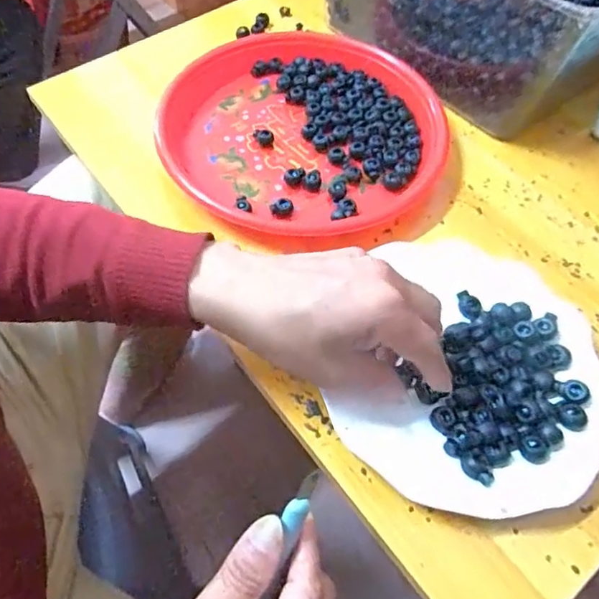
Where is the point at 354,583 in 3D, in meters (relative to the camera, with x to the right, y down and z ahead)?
(0.074, 0.397, 0.799)

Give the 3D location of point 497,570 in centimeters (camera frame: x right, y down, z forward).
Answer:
(11.0, 15.2, 32.9)

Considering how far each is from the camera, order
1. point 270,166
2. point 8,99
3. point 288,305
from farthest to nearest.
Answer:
point 8,99 > point 270,166 > point 288,305

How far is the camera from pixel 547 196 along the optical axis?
479 mm

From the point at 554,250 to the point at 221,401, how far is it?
58.6cm

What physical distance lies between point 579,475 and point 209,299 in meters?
0.240

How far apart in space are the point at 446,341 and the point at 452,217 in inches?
5.18

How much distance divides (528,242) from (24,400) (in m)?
0.440

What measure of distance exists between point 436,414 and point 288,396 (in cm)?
9.6

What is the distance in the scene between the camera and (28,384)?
17.68 inches

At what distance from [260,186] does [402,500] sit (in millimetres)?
263

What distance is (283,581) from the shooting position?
29.0 cm

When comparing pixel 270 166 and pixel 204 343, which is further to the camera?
pixel 204 343

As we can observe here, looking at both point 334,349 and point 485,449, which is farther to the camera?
point 485,449

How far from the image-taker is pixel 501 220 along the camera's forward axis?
0.463m

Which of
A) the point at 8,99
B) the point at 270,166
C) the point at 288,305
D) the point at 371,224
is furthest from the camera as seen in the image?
the point at 8,99

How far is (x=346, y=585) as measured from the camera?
2.621 feet

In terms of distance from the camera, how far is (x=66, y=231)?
30.0 centimetres

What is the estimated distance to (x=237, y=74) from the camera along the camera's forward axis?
0.524 m

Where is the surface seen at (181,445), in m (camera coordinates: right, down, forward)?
(-0.190, 0.228, 0.851)

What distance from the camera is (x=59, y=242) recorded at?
299 millimetres

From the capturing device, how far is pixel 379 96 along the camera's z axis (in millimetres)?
514
